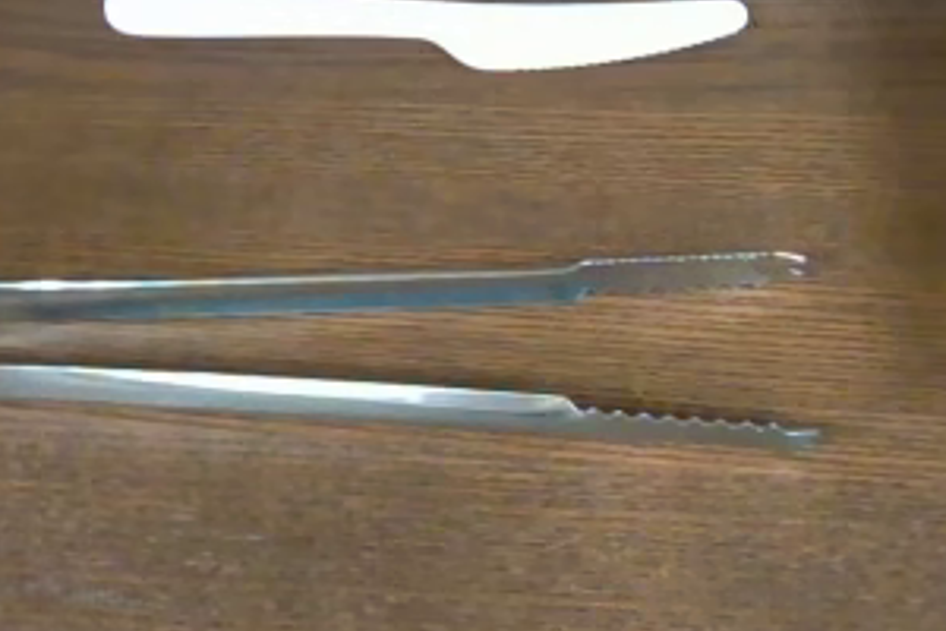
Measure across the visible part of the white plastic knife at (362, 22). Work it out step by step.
True span: about 17.2 cm
Opposite edges: (105, 11), (719, 39)
Apparent span = sqrt((719 - 105)^2 + (39 - 11)^2) = 615 px
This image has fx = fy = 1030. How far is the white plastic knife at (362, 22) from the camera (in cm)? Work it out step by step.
Distance = focal length * true span / apparent span = 1030 * 17.2 / 615 = 28.8 cm
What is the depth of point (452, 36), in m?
0.27
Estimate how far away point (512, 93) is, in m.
0.26
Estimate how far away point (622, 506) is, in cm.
20.6
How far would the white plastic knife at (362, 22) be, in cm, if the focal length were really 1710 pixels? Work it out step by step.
Distance = focal length * true span / apparent span = 1710 * 17.2 / 615 = 47.8 cm
